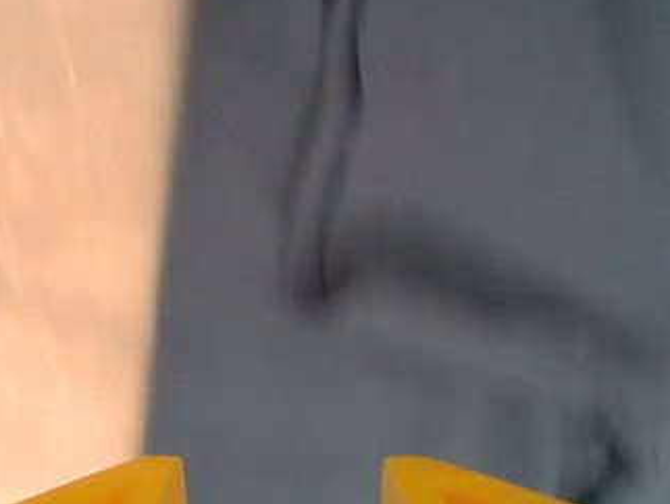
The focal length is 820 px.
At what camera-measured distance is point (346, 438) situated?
19.9cm

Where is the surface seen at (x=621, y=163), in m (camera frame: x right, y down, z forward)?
(0.070, -0.022, 0.205)

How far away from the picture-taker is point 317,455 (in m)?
0.198

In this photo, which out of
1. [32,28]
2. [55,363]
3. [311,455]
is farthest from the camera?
[311,455]

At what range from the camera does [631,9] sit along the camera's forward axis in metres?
0.192

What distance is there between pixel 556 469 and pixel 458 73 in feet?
0.376

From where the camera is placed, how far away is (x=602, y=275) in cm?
21.5

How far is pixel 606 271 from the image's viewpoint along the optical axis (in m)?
0.215

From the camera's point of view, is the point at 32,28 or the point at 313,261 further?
the point at 313,261

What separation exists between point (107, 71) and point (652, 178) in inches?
5.43

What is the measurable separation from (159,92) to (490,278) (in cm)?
9.2

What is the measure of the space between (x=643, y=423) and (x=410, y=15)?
0.452ft

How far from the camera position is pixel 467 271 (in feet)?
0.648

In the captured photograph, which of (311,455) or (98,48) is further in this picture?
(311,455)

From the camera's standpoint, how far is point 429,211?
0.617ft

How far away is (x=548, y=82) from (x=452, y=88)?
0.025 meters

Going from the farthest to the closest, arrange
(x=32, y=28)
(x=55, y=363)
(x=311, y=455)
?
(x=311, y=455)
(x=55, y=363)
(x=32, y=28)

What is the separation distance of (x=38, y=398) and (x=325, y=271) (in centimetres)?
6.6

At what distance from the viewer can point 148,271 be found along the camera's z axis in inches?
6.55

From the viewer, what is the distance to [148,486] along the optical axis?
0.081 meters

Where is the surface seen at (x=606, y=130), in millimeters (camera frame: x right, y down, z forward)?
(65, -30, 200)

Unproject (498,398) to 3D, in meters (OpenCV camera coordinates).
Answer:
(0.041, 0.037, 0.214)
